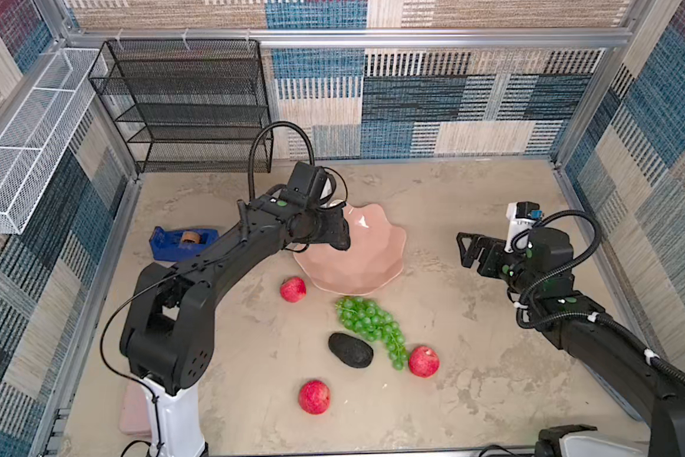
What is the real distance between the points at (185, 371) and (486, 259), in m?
0.525
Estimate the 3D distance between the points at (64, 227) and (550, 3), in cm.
113.0
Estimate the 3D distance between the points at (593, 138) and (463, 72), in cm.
37.7
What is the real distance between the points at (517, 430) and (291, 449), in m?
0.408
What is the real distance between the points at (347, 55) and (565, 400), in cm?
84.1
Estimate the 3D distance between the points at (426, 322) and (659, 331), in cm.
47.4
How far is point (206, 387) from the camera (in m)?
0.861
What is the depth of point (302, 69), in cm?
105.5
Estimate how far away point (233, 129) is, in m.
1.189
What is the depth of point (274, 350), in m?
0.903
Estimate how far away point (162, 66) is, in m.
1.033
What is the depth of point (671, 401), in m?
0.441
